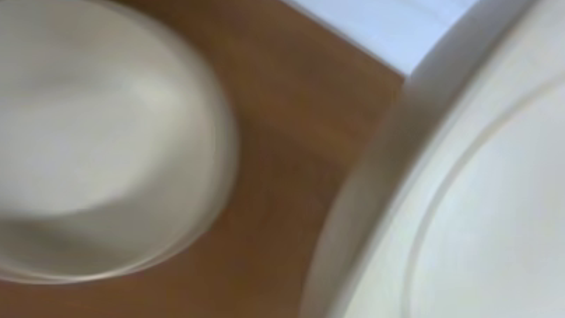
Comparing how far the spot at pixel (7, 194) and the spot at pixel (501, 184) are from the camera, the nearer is the spot at pixel (501, 184).
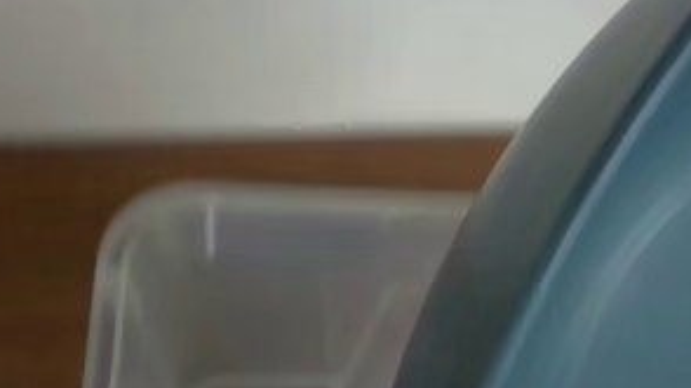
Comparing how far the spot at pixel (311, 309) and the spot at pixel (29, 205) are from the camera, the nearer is the spot at pixel (311, 309).
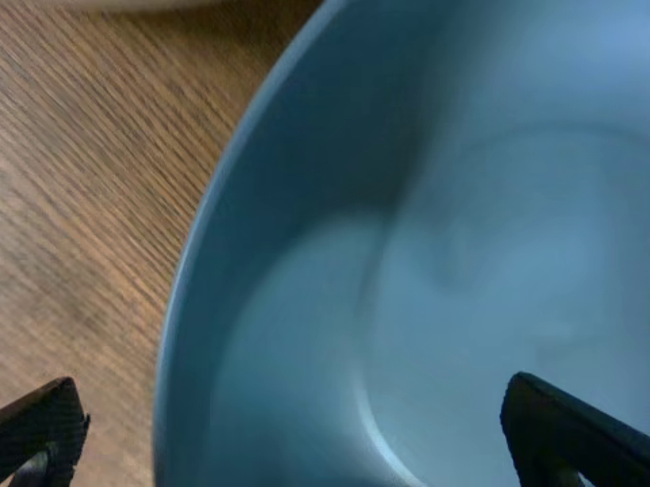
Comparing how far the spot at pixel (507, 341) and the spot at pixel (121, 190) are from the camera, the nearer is the spot at pixel (121, 190).
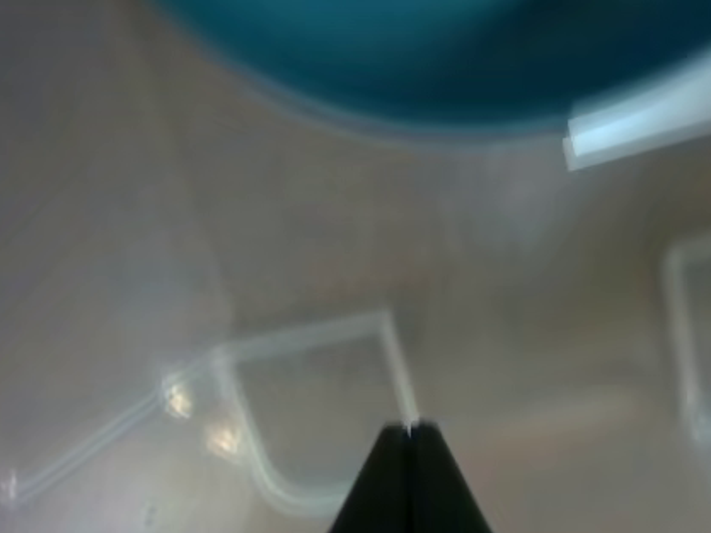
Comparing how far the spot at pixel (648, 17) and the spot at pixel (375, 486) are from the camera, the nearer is the spot at pixel (375, 486).
